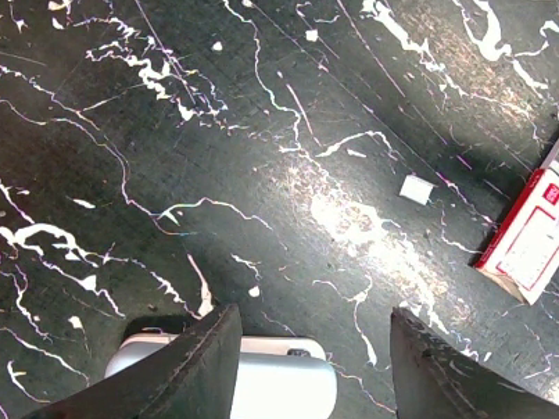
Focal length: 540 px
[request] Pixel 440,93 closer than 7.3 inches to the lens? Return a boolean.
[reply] False
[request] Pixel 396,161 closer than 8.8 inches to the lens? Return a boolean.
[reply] False
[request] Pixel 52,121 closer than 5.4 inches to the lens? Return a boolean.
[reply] False
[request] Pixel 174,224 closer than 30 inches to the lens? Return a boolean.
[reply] True
